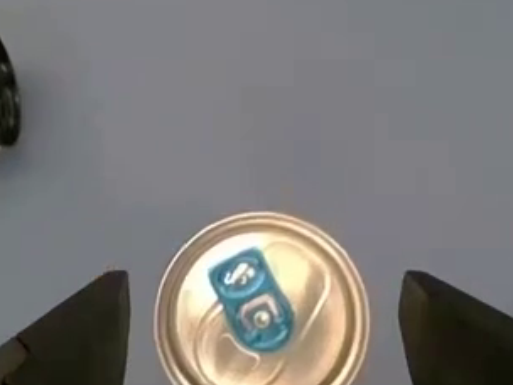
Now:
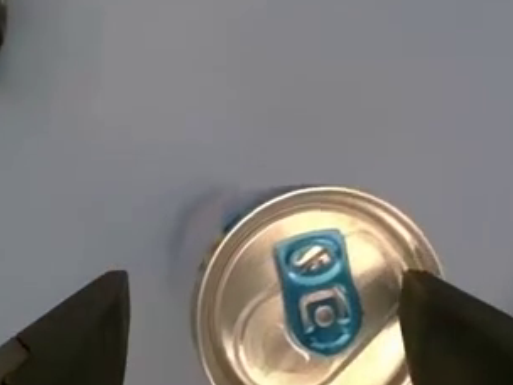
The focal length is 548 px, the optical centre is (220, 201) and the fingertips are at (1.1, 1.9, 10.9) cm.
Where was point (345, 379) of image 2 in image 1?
[290, 374]
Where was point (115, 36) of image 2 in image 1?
[114, 116]
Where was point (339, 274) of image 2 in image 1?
[265, 283]
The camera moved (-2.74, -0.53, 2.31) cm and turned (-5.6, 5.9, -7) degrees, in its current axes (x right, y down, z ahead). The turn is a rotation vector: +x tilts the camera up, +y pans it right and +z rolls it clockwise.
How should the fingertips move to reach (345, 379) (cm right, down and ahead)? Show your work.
Same point in image 1: (290, 374)
Lens distortion: small
Corrected for the turn = (290, 374) rotated by (5.6, -5.9, 7) degrees = (215, 320)
Disparity in x = 215 - 345 = -130 px
Pixels from centre = 215 - 220 = -5 px
Depth = (focal length * move right - pixels from centre * move ahead) / disparity = (548 * (-2.74) - (-5) * 2.31) / (-130) = (-1501.52 - (-11.55)) / (-130) = -1489.97 / (-130) = 11.5 cm
Right of the camera = (x - centre x) * depth / focal length = (345 - 220) * 11.5 / 548 = 2.6 cm
Down from the camera = (y - centre y) * depth / focal length = (379 - 201) * 11.5 / 548 = 3.7 cm
Offset = (right, down, depth) - fingertips = (2.6, 3.7, 11.5) - (1.1, 1.9, 10.9) = (1.5, 1.8, 0.6) cm
Between the fingers? no
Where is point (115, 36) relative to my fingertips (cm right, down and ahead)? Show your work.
Same point in image 1: (114, 116)
Lens distortion: small
Corrected for the turn = (114, 116) rotated by (5.6, -5.9, 7) degrees = (66, 41)
Disparity in x = 66 - 115 = -49 px
Pixels from centre = 66 - 220 = -154 px
Depth = (focal length * move right - pixels from centre * move ahead) / disparity = (548 * (-2.74) - (-154) * 2.31) / (-49) = (-1501.52 - (-355.74)) / (-49) = -1145.78 / (-49) = 23.4 cm
Right of the camera = (x - centre x) * depth / focal length = (115 - 220) * 23.4 / 548 = -4.5 cm
Down from the camera = (y - centre y) * depth / focal length = (36 - 201) * 23.4 / 548 = -7.0 cm
Offset = (right, down, depth) - fingertips = (-4.5, -7.0, 23.4) - (1.1, 1.9, 10.9) = (-5.6, -8.9, 12.5) cm
Between the fingers? no
